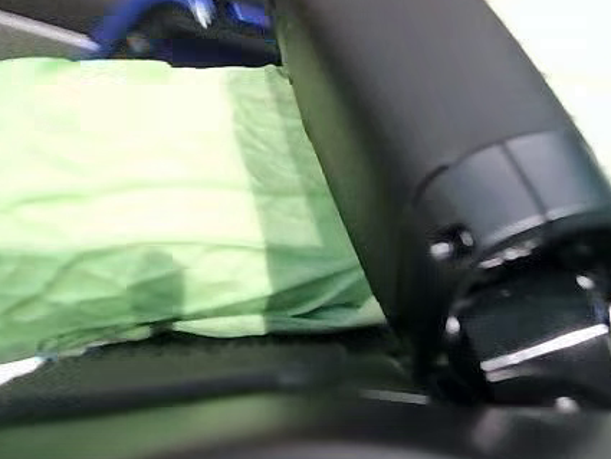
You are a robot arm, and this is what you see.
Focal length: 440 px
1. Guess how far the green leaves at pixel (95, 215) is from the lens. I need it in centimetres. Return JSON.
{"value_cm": 8.0}
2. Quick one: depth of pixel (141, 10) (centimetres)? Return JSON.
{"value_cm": 25.7}
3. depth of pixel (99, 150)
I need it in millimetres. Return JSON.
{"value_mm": 82}
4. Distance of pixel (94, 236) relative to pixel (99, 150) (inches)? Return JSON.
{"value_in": 0.6}
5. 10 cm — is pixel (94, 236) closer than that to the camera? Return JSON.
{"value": true}
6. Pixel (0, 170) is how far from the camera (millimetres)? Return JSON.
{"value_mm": 76}
